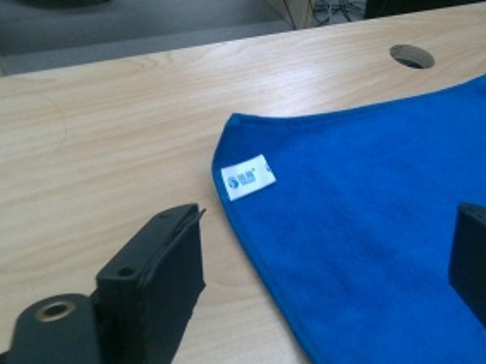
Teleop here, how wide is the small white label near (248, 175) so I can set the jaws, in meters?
0.021 meters
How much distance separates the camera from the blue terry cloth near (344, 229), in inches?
9.2 inches
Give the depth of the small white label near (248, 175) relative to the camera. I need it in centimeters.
24.4 centimeters
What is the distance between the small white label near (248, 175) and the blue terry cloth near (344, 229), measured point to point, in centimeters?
7.1 centimeters
